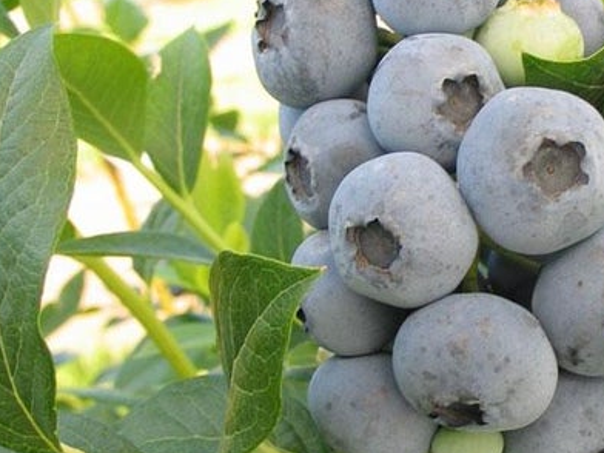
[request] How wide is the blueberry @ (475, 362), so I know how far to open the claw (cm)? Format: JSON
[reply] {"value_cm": 1.7}
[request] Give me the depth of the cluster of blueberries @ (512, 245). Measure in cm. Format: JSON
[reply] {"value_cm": 20.2}
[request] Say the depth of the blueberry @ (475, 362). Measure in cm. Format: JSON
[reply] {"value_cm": 19.9}
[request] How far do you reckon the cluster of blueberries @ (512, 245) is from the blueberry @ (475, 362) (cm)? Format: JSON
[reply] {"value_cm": 1.3}
